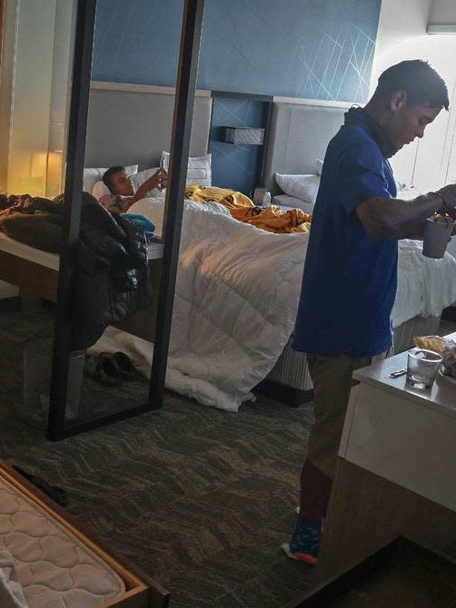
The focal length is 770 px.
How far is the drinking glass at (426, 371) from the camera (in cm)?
182.6
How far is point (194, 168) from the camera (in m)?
5.684
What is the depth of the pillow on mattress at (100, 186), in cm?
470.3
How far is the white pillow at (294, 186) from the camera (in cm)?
643.0
